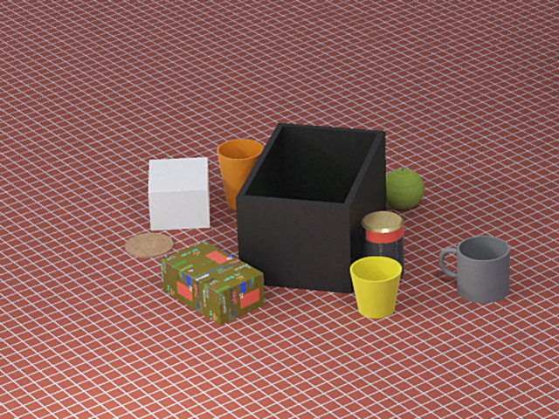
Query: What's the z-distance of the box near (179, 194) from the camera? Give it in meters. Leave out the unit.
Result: 4.13
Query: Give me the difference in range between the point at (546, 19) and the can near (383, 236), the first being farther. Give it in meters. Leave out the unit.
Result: 1.05
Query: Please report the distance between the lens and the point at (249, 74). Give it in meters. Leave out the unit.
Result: 4.76
